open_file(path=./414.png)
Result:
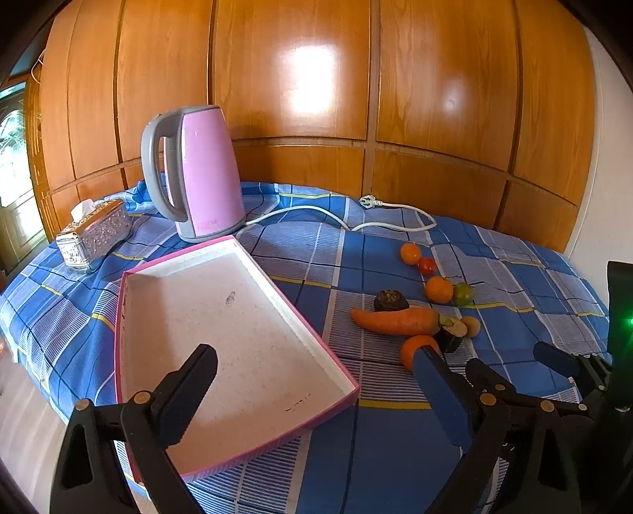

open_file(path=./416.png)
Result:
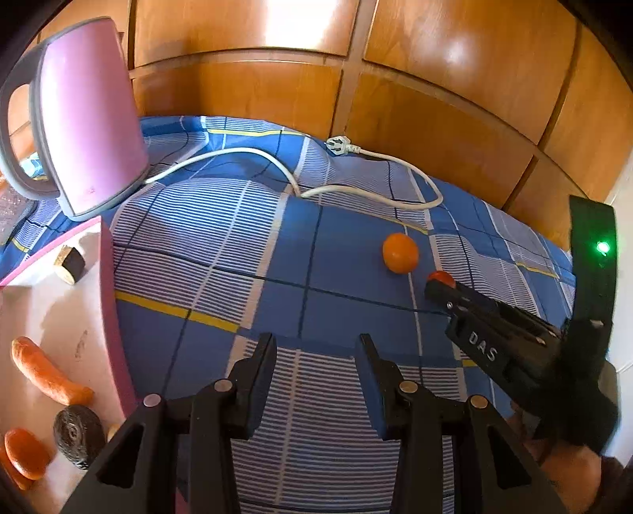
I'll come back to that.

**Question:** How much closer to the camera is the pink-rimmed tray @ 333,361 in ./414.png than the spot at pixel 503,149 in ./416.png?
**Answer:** 0.106 m

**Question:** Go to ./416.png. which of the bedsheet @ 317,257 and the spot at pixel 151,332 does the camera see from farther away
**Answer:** The bedsheet @ 317,257

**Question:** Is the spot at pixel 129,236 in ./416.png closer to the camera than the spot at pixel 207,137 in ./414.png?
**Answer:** Yes

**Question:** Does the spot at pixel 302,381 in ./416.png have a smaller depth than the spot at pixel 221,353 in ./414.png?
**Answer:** Yes

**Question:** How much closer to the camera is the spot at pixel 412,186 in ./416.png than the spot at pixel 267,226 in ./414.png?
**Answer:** 0.115 m

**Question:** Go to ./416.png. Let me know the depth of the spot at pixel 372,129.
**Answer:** Approximately 0.322 m

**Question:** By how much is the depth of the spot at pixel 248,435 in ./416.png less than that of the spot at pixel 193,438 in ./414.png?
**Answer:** 0.082 m

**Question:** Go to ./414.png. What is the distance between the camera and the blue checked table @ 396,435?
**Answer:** Approximately 0.158 m

